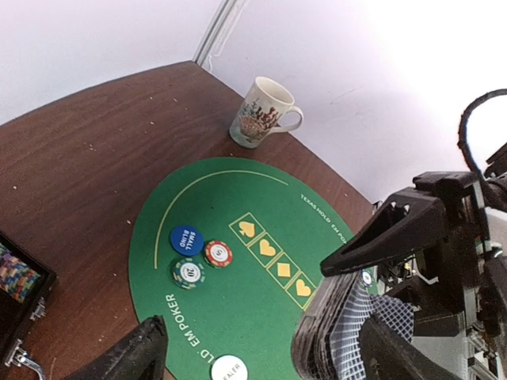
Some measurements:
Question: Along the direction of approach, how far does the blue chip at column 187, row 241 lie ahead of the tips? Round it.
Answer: around 0.24 m

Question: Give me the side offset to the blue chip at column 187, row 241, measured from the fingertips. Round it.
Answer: left by 0.11 m

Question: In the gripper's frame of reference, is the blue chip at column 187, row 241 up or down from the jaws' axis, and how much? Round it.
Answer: down by 0.12 m

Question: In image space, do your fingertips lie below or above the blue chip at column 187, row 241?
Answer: below

